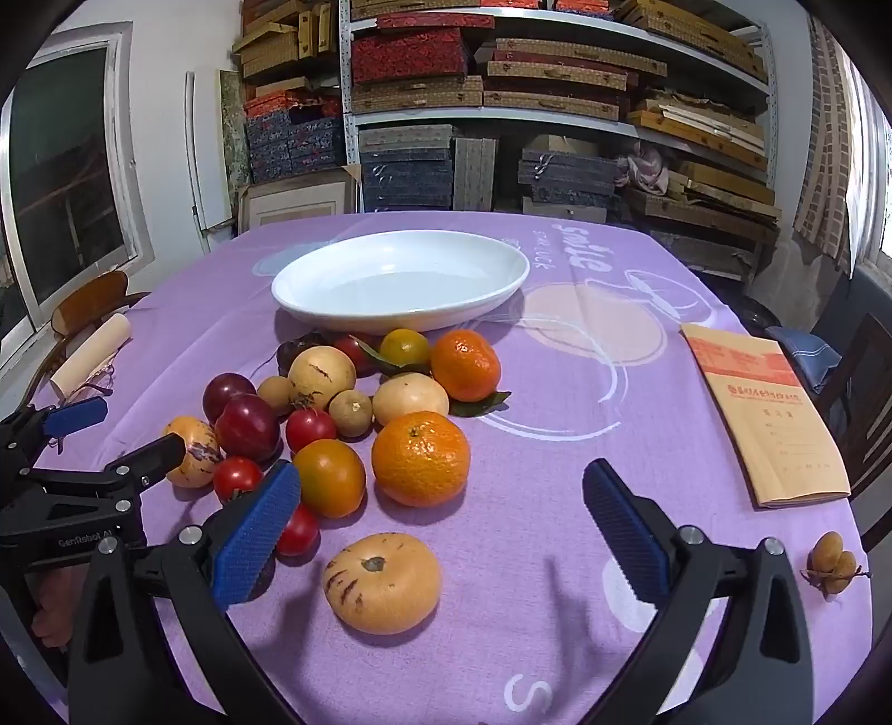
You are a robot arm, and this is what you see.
The real width of the big orange at column 419, row 454 is roughly 1.8 inches.
The white plate at column 419, row 280 lies at a distance from the big orange at column 419, row 454 of about 10.1 inches.
